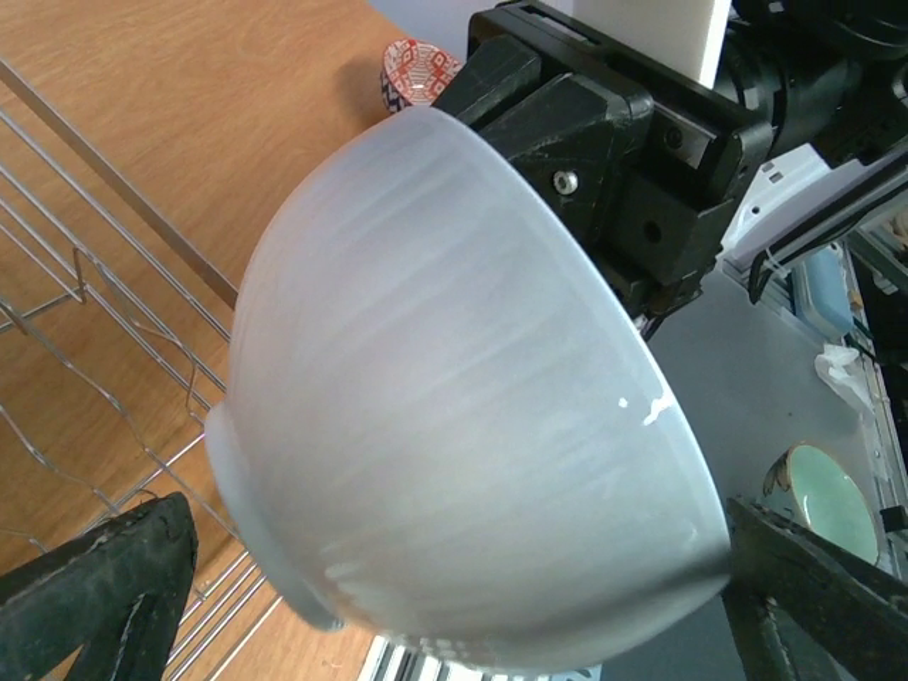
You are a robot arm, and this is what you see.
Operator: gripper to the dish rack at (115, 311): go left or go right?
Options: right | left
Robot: left
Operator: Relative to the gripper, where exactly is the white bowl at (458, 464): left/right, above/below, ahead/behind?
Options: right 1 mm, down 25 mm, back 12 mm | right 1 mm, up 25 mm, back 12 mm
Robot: right 1 mm, up 25 mm, back 12 mm
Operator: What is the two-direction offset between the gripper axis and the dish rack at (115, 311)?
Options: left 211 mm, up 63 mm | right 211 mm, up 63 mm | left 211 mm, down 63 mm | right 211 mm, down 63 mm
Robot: left 211 mm, down 63 mm
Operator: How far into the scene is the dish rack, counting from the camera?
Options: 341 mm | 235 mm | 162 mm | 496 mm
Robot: 341 mm
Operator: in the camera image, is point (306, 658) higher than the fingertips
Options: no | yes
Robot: no
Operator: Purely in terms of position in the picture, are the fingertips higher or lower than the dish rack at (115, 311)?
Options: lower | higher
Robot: lower
